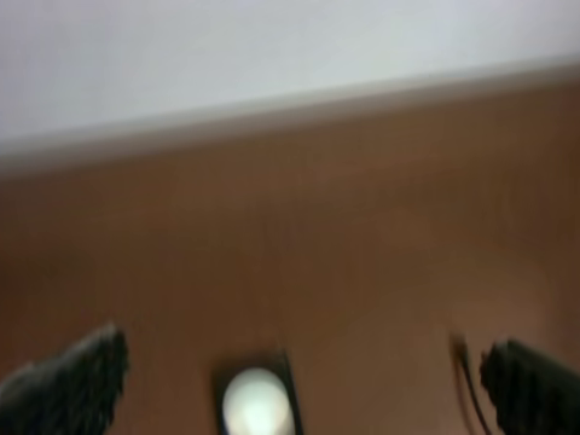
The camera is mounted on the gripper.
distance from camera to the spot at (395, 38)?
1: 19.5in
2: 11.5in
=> 1
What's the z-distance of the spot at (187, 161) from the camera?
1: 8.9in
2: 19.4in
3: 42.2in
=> 2
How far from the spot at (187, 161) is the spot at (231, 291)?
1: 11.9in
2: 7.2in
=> 2
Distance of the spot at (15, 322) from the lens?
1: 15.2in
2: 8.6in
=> 1
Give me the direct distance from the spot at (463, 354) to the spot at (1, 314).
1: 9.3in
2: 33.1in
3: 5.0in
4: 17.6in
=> 4
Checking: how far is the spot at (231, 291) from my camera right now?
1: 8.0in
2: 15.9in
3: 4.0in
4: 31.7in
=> 2
